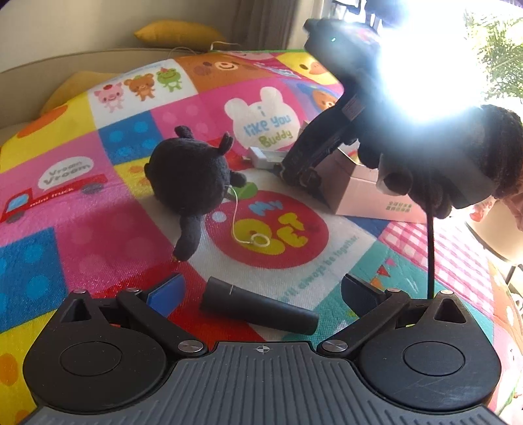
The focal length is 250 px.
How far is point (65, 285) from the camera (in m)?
0.129
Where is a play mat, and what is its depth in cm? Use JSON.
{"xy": [98, 212], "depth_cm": 20.0}
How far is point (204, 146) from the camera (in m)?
0.206
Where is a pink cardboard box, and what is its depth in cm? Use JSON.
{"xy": [376, 199], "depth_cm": 28.1}
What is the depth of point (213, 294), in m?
0.138
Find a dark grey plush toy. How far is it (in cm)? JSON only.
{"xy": [190, 178], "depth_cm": 19.5}
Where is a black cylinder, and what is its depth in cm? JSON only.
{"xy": [260, 306], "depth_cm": 14.0}
